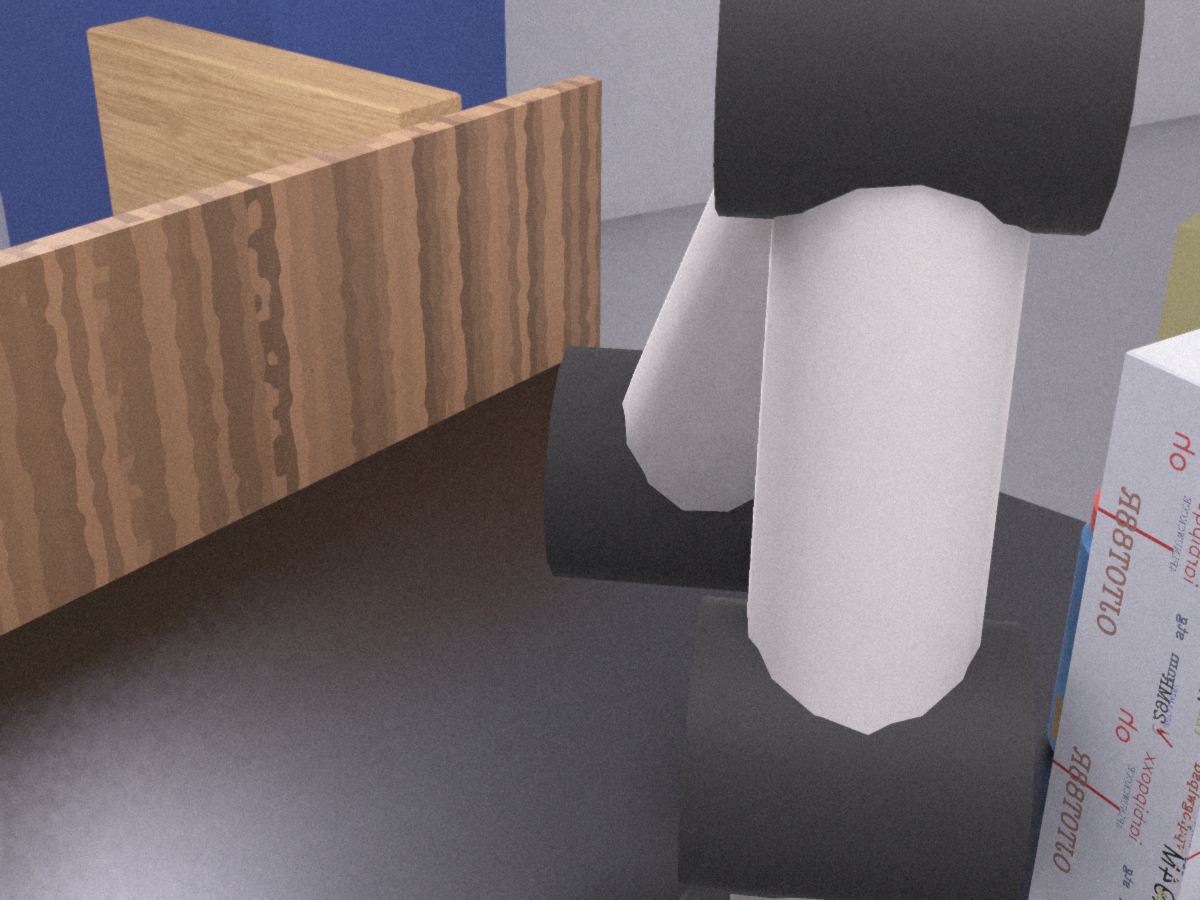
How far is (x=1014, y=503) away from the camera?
38.47 inches

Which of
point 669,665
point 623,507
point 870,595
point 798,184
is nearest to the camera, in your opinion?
point 798,184

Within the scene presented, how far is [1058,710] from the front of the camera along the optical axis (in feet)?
2.450

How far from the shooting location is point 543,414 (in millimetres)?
1081

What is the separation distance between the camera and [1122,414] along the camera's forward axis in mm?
473

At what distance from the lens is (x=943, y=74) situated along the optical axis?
418 mm

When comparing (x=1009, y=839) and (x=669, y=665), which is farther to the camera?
(x=669, y=665)

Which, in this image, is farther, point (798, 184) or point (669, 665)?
point (669, 665)

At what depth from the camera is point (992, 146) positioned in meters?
0.427

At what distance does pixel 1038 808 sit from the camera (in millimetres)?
728

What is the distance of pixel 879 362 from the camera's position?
46.1 centimetres

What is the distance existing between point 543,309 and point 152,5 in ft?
4.633

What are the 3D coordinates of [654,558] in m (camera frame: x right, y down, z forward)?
(0.022, 0.045, 0.651)

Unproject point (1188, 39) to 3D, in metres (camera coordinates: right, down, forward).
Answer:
(1.607, -1.121, 4.309)

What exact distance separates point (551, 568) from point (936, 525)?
22.9 cm

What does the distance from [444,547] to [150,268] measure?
0.230 meters

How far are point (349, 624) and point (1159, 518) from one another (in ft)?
1.628

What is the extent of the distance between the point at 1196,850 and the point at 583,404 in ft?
0.930

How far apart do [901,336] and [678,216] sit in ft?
10.698

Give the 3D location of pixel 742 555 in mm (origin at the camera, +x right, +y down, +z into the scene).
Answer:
(58, 43, 642)

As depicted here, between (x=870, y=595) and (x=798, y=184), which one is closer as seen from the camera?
(x=798, y=184)

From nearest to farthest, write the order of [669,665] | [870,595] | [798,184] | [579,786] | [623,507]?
[798,184] → [870,595] → [623,507] → [579,786] → [669,665]

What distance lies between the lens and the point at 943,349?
459 millimetres
